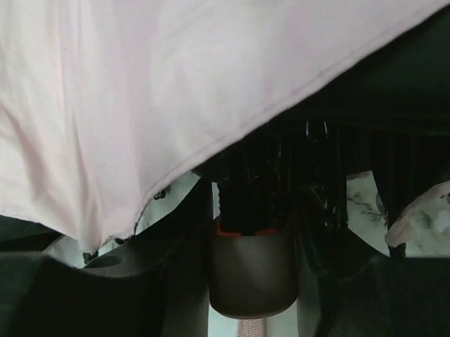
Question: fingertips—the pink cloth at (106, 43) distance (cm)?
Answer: It's 8.3 cm.

